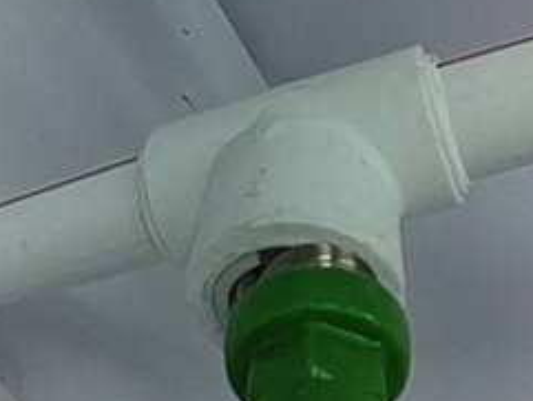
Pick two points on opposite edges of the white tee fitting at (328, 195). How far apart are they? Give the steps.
True span ~ 6.5 cm
Opposite edges: (158, 244), (460, 158)
Apparent span = sqrt((460 - 158)**2 + (244 - 158)**2) = 314 px
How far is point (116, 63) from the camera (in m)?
0.426
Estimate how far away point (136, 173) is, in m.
0.161
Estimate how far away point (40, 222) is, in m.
0.167
